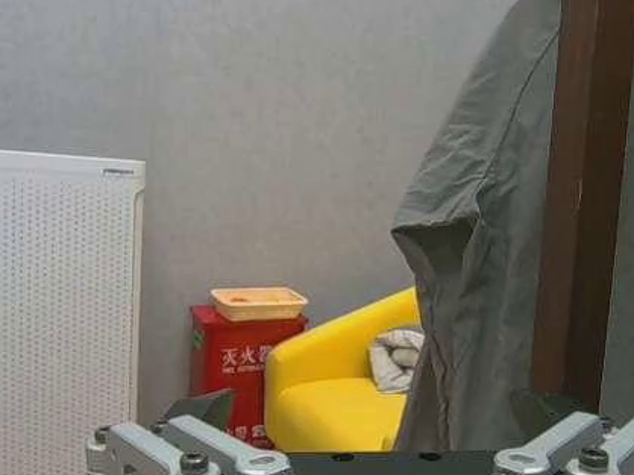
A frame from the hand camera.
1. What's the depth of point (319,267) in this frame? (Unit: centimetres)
225.3 centimetres
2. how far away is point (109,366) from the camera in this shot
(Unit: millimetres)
1615 millimetres
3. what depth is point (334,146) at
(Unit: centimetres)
222.3 centimetres
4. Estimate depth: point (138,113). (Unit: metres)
1.938 metres
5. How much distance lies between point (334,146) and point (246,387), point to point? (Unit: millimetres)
919 millimetres
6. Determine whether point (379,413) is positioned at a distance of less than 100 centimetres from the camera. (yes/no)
No
